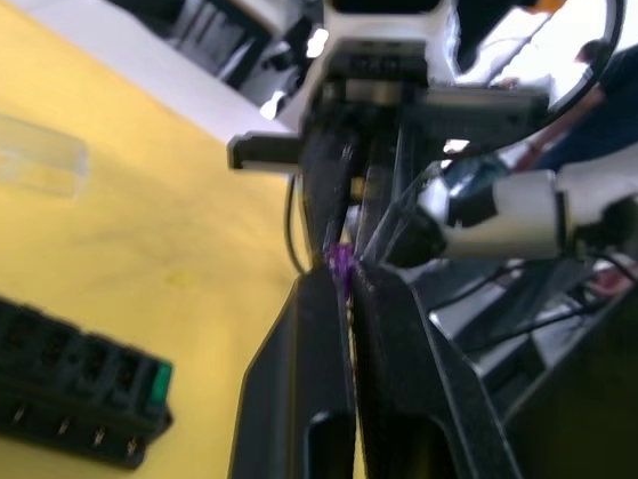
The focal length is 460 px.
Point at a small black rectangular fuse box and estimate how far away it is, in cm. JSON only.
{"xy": [17, 373], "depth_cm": 17.1}
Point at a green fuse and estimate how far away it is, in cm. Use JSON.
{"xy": [159, 390], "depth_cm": 20.4}
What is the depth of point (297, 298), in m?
0.08
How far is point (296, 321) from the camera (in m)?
0.07
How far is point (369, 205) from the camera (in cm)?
13.8
